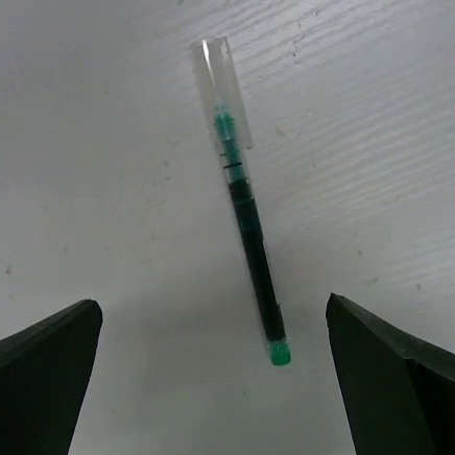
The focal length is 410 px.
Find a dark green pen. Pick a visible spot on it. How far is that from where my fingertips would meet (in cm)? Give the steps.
Where the fingertips would meet: pixel (212, 306), depth ≈ 14.9 cm
Dark green pen: pixel (215, 68), depth ≈ 17.2 cm
Forward = object depth - fingertip depth = 17.2 - 14.9 = 2.3 cm
Right of the fingertips ≈ 0.0 cm
Down from the fingertips ≈ -9.7 cm
Distance = sqrt(forward^2 + right^2 + down^2) = sqrt(2.3^2 + 0.0^2 + (-9.7)^2) = 10.0 cm
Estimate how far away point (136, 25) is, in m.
0.17
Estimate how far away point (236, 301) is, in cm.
19.4
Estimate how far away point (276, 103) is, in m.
0.17
